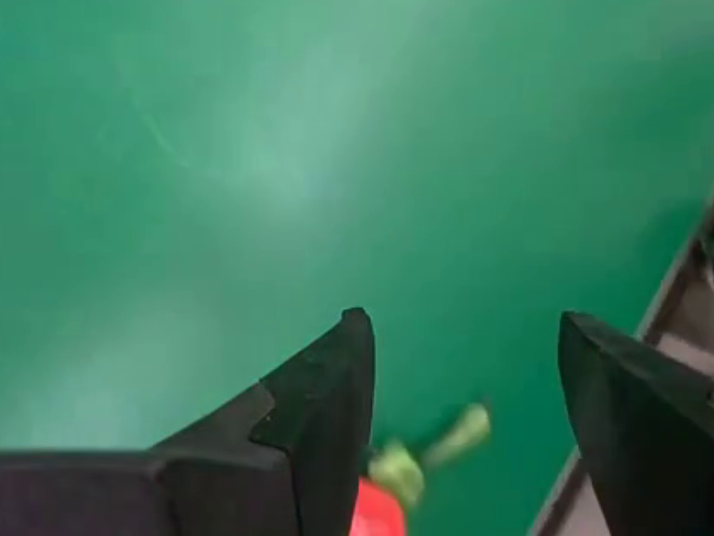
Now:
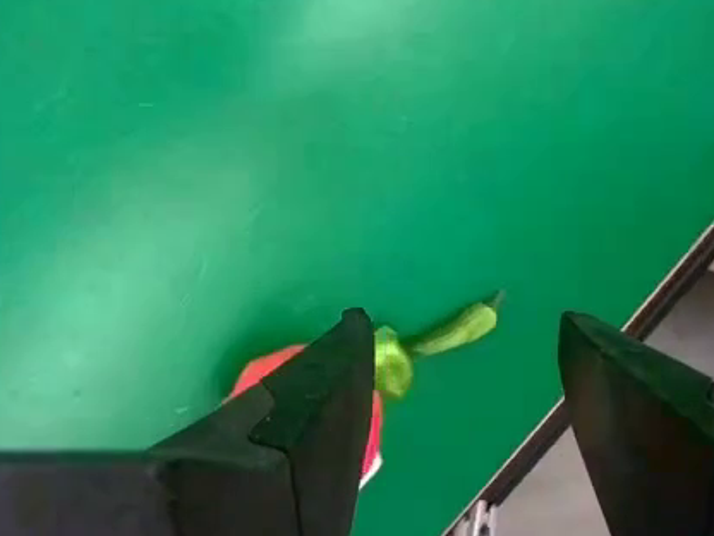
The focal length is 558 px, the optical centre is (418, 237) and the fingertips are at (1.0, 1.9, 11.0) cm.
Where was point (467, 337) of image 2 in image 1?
[468, 441]
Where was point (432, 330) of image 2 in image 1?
[434, 436]
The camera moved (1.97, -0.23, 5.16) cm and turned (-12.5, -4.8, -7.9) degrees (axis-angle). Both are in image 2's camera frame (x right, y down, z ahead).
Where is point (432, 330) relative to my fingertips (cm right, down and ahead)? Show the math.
Match in image 1: (434, 436)
Lens distortion: small
Without the rotation = (434, 436) rotated by (12.5, 4.8, 7.9) degrees = (461, 311)
Disparity in x = 461 − 432 = 29 px
Pixels from centre = 461 − 418 = 43 px
Depth = (focal length × move right − pixels from centre × move ahead) ÷ disparity = (558 × 1.97 − 43 × 5.16) ÷ 29 = (1099.26 − 221.88) ÷ 29 = 877.38 ÷ 29 = 30.3 cm
Right of the camera = (x − centre x) × depth ÷ focal length = (432 − 418) × 30.3 ÷ 558 = 0.8 cm
Down from the camera = (y − centre y) × depth ÷ focal length = (330 − 237) × 30.3 ÷ 558 = 5.0 cm
From the fingertips = (right, down, depth) − fingertips = (0.8, 5.0, 30.3) − (1.0, 1.9, 11.0) = (-0.2, 3.1, 19.3) cm
Is that point where the fingertips would close? no
